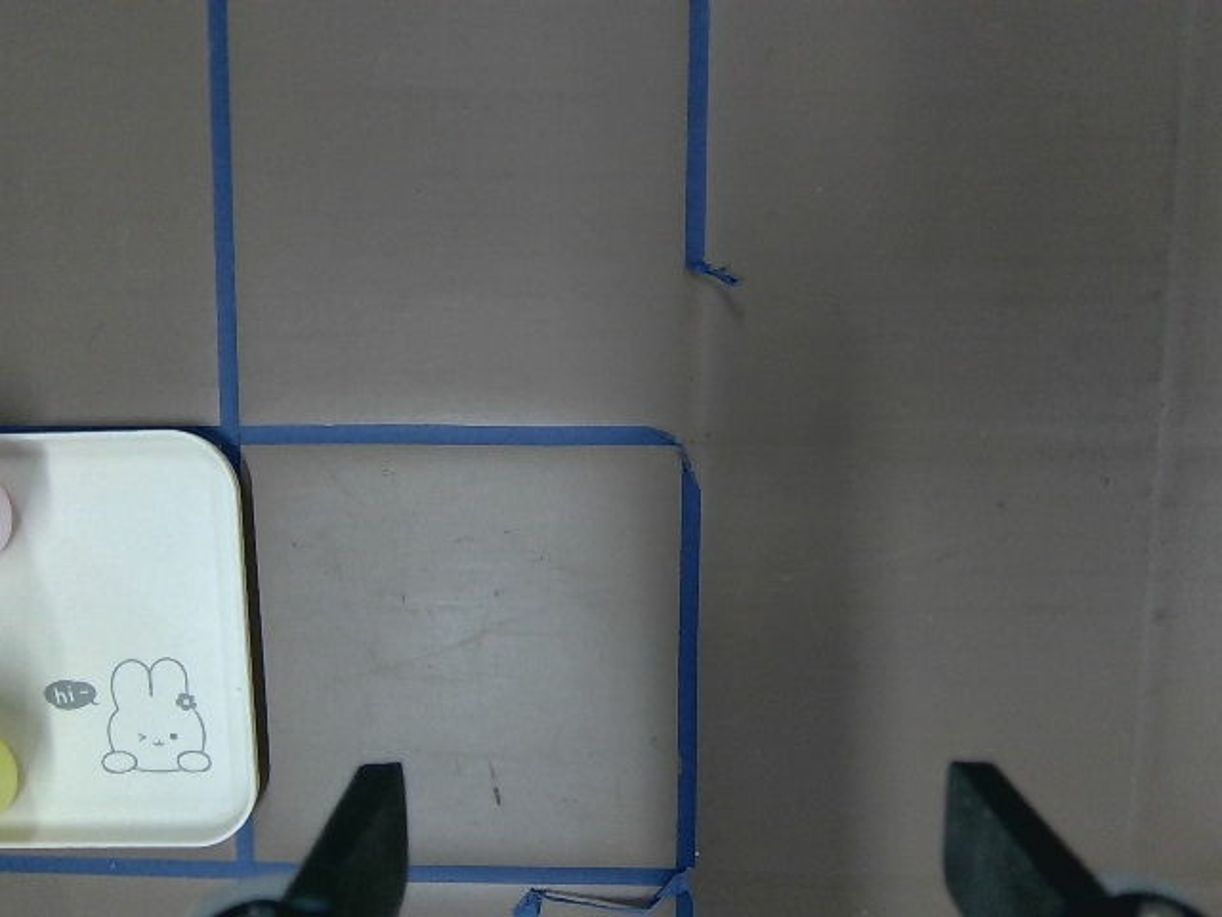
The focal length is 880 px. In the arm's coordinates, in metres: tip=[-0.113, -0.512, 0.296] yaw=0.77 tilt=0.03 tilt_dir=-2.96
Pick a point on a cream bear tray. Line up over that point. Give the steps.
Cream bear tray: at (125, 639)
Where the gripper would land: (656, 521)
Offset right in the image ≈ -0.284 m
Offset up in the image ≈ -0.063 m
Image right, in the arm's axes = (cos(yaw), sin(yaw)) = (cos(0.77), sin(0.77)) = (0.718, 0.696)
Image up, in the arm's axes = (-sin(yaw), cos(yaw)) = (-0.696, 0.718)
Move = offset right * image right + offset up * image up = -0.284 * (0.718, 0.696) + (-0.063) * (-0.696, 0.718) = (-0.160, -0.243) m
Goal = tip + move = (-0.113, -0.512) + (-0.160, -0.243) = (-0.273, -0.755) m
Length of the move = sqrt((-0.160)^2 + (-0.243)^2) = 0.291 m
Lined up to begin with (within 0.02 m)? 0.291 >= 0.02, so no
